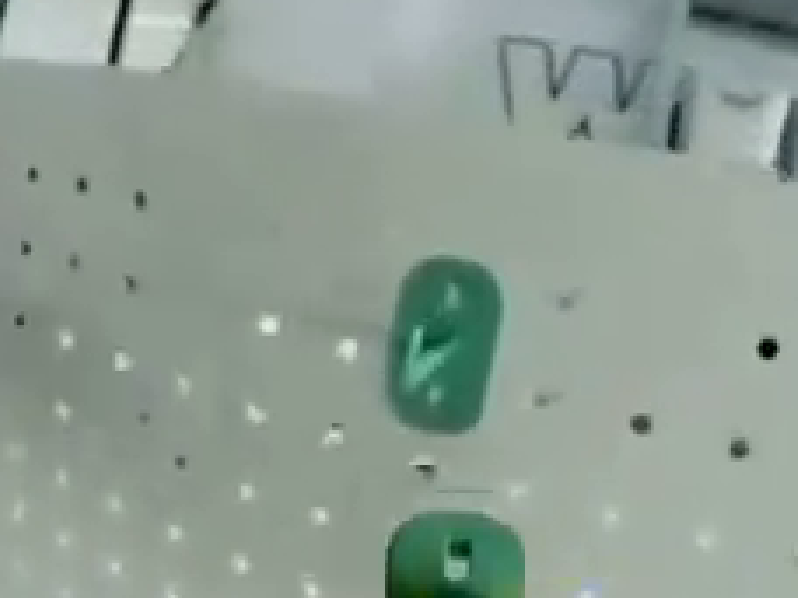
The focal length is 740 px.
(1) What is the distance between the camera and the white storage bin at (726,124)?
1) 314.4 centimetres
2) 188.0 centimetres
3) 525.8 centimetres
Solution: 2
